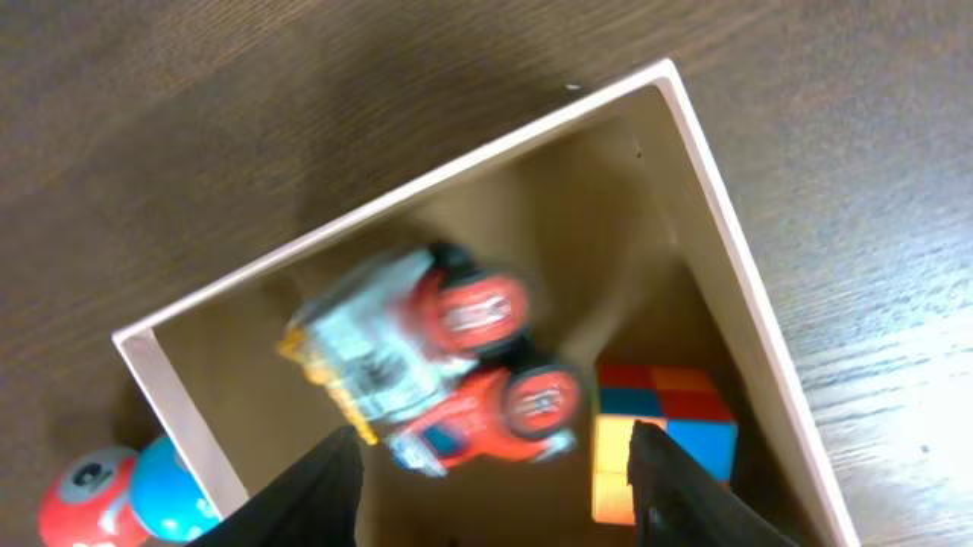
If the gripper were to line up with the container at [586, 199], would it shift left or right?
right
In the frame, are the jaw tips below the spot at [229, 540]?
No.
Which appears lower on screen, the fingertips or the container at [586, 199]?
The fingertips.
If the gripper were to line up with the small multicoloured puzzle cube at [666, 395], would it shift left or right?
right
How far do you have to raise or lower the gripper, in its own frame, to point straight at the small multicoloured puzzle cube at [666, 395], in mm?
down 61
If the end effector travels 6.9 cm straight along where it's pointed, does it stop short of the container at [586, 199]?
Yes.
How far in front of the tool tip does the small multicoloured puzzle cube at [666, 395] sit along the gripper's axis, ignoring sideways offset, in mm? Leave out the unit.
94
